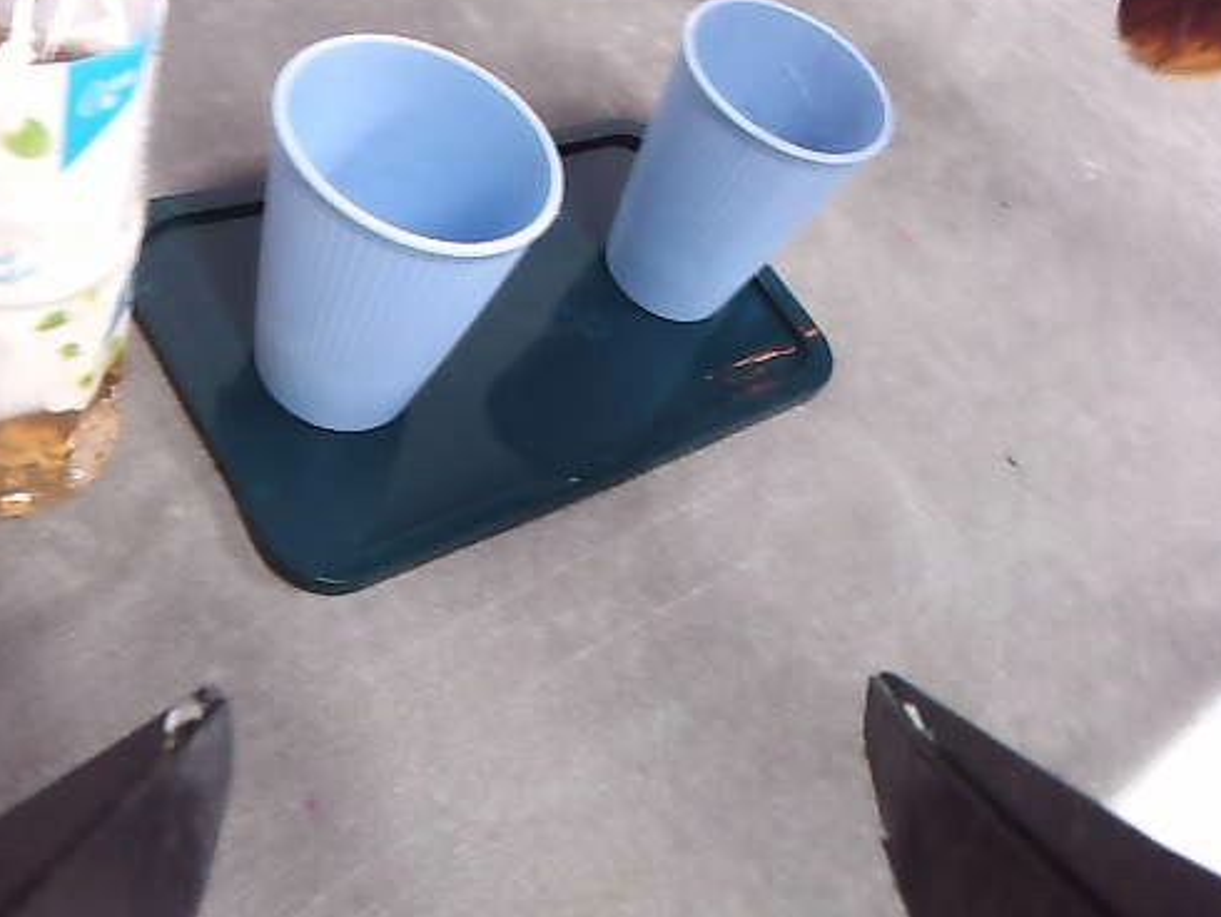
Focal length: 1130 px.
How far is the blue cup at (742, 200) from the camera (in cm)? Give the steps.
Physical span ~ 12.3 cm
Endpoints: (700, 317), (810, 17)
Apparent span = sqrt((810 - 700)**2 + (317 - 17)**2) = 320 px
Distance from the camera = focal length * physical span / apparent span = 1130 * 12.3 / 320 = 43.4 cm
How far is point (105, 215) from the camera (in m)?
0.246
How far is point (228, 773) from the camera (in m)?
0.124
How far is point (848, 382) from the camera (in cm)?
50.5
